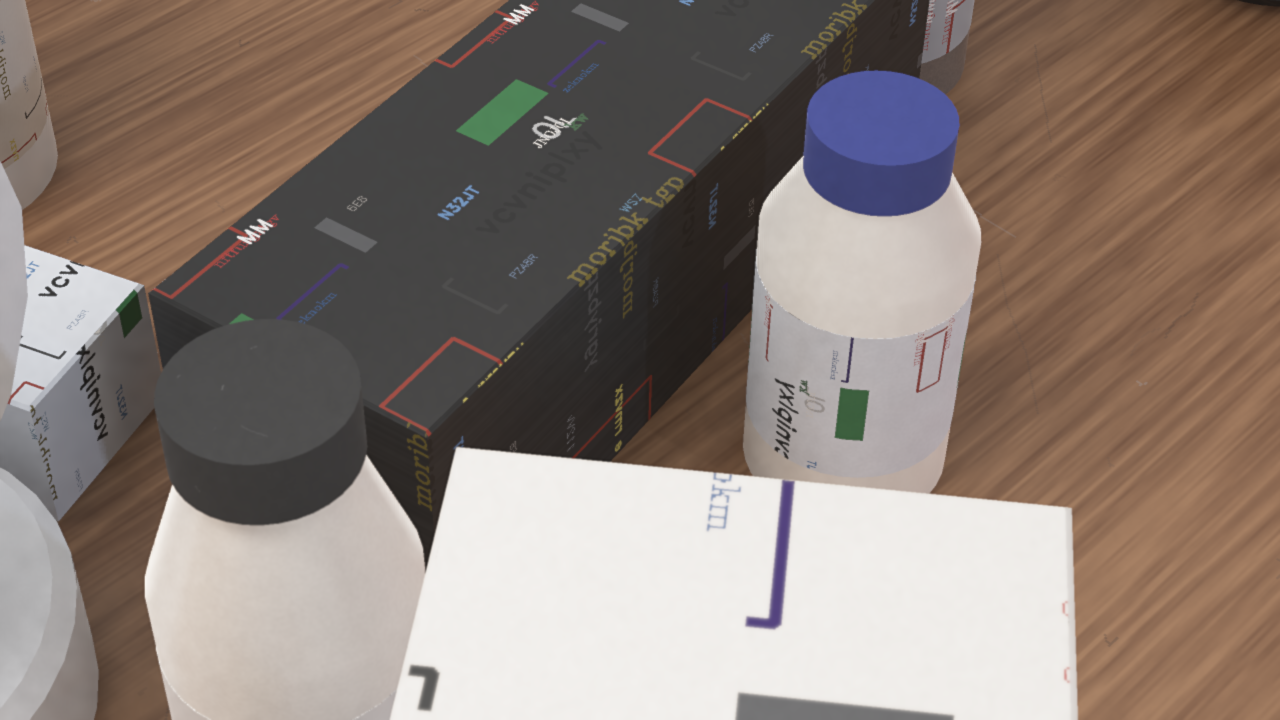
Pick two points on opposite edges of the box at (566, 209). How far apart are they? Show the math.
True size ≈ 9.3 cm
Opposite edges: (441, 55), (695, 368)
Size in the image = √((695 − 441)² + (368 − 55)²) = 403 px
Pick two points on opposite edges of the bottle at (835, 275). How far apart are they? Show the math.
True size ≈ 4.5 cm
Opposite edges: (755, 267), (973, 289)
Size in the image = √((973 − 755)² + (289 − 267)²) = 219 px
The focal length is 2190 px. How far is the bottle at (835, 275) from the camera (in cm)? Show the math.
Depth = focal length × true size ÷ size in the image = 2190 × 4.5 ÷ 219 = 45.0 cm
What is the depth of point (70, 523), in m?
0.48
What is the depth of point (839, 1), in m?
0.52
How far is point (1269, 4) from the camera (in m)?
0.62
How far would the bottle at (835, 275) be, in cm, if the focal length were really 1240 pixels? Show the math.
Depth = focal length × true size ÷ size in the image = 1240 × 4.5 ÷ 219 = 25.5 cm
